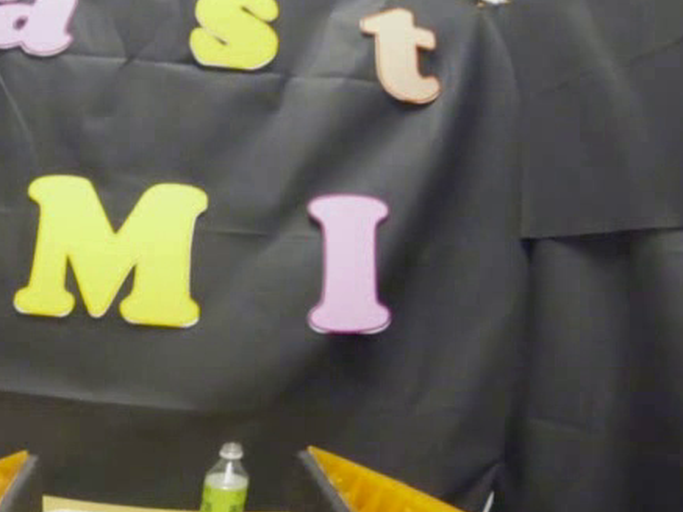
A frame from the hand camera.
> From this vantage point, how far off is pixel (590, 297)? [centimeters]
93.6 cm
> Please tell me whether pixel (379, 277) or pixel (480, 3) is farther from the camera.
pixel (480, 3)
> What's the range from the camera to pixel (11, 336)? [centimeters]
77.8 cm
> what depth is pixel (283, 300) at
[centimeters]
97.2 cm
